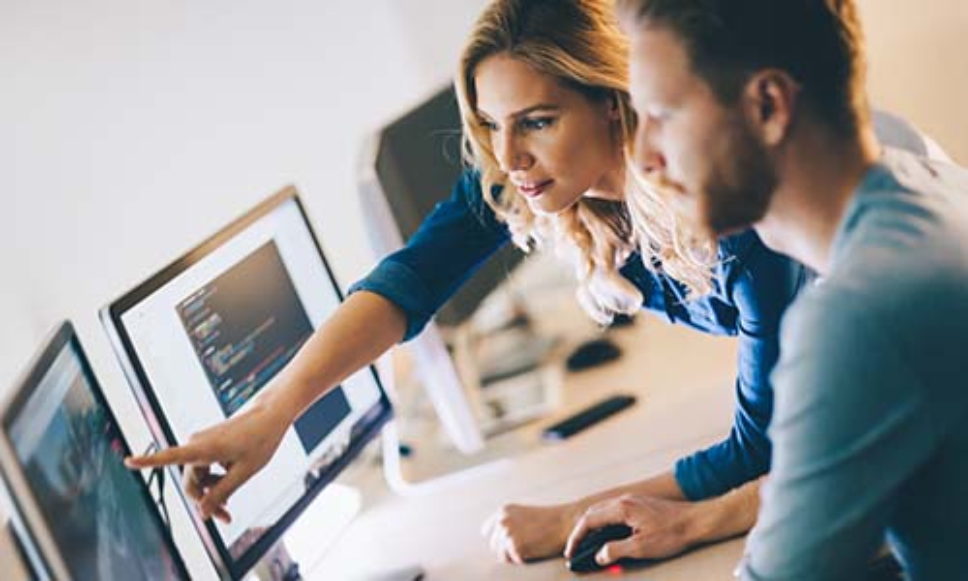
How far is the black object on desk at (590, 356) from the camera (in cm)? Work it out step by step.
Opposite edges: (564, 365), (622, 348)
Real size ≈ 11.1 cm
Size in the image = √((622 - 564)² + (365 - 348)²) = 60 px
Focal length ≈ 1380 px
Distance = focal length · real size / size in the image = 1380 · 11.1 / 60 = 255.3 cm
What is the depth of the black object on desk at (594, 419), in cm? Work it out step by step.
Opposite edges: (544, 439), (633, 395)
Real size ≈ 16.5 cm
Size in the image = √((633 - 544)² + (439 - 395)²) = 99 px
Distance = focal length · real size / size in the image = 1380 · 16.5 / 99 = 230.0 cm
